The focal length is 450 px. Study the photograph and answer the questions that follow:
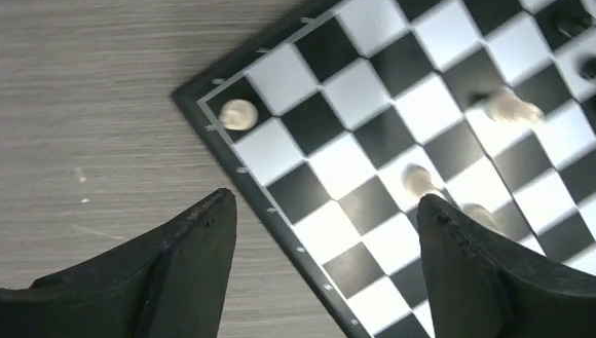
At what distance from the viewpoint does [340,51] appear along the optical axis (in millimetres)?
257

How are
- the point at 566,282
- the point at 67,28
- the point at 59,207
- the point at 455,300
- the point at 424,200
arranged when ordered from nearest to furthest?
the point at 566,282, the point at 455,300, the point at 424,200, the point at 67,28, the point at 59,207

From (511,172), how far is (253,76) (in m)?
0.171

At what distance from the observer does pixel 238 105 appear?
26.5cm

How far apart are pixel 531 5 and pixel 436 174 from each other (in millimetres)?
115

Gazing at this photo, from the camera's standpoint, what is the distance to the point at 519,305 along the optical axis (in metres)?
0.066

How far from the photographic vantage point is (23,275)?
317 millimetres

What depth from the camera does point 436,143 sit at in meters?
0.268

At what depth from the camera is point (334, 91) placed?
263 mm

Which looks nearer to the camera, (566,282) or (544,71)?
(566,282)

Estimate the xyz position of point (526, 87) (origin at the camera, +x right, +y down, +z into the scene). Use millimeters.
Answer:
(139, -49, 258)

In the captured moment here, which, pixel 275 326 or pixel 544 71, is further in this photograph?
pixel 275 326

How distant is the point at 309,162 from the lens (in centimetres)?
27.4

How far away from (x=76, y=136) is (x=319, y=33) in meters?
0.167

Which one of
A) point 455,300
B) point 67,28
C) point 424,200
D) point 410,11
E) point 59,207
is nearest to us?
point 455,300

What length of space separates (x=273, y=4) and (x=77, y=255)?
211 millimetres

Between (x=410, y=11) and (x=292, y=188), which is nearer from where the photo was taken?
(x=410, y=11)

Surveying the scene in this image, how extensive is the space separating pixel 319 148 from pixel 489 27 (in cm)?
12.5

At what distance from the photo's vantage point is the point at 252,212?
0.987 ft

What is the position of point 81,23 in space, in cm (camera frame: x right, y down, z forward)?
(-13.0, -8.9, 27.4)

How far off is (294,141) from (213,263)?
156mm

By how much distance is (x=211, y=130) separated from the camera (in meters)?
0.272

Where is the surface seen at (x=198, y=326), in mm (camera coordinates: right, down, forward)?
(-24, 38, 111)
